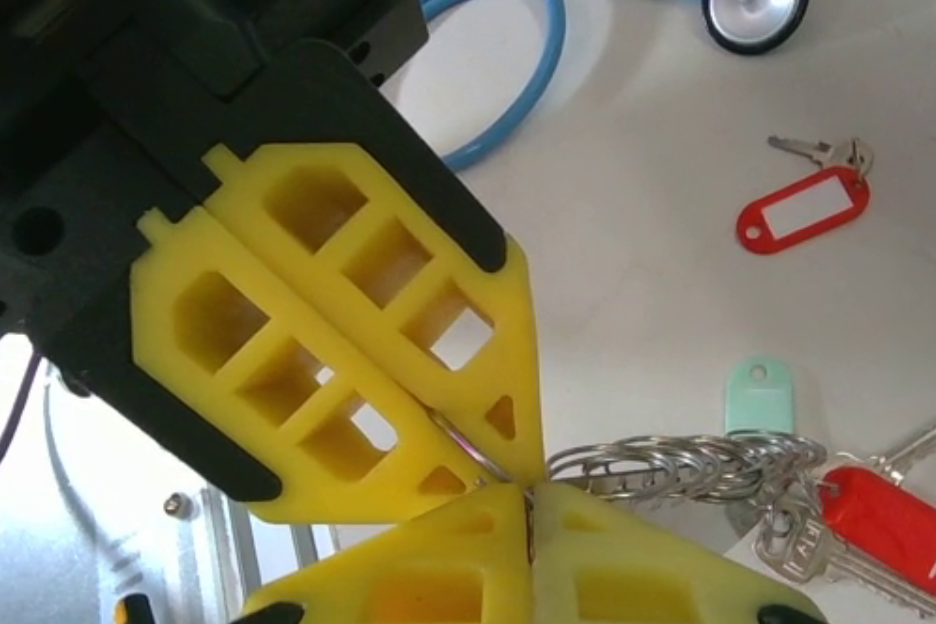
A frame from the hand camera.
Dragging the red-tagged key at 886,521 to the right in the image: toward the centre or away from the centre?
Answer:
away from the centre
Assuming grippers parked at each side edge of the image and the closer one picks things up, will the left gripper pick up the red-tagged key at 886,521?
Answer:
no
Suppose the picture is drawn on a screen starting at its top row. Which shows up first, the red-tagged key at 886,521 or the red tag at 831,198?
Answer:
the red tag
